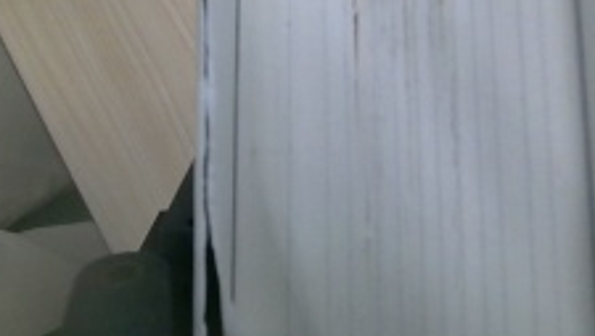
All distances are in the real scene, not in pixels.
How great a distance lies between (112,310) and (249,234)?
18mm

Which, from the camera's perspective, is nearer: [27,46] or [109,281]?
[109,281]

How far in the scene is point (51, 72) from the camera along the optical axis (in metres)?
0.296

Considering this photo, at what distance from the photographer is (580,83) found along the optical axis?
6.8cm

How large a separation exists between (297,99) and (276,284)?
0.074 ft

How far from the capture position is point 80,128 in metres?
0.291

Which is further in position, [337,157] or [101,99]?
[101,99]

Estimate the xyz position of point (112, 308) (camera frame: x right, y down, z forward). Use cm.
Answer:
(-2.2, 1.7, 7.0)

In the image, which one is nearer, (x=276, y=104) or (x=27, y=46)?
(x=276, y=104)

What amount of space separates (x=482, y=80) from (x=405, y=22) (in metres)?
0.012

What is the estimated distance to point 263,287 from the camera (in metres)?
0.070

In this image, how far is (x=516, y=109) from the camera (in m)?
0.068

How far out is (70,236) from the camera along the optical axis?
0.451 metres

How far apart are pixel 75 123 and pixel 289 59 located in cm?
24.7

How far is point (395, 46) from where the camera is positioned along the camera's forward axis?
0.231ft

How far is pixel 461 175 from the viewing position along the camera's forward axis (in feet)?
0.226

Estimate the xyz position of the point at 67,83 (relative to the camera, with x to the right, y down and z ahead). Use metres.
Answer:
(-0.118, -0.044, 0.294)

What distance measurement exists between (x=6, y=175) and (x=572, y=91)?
0.435 m

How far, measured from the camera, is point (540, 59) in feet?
0.225

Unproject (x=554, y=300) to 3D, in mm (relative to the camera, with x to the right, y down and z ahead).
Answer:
(30, 15, 67)
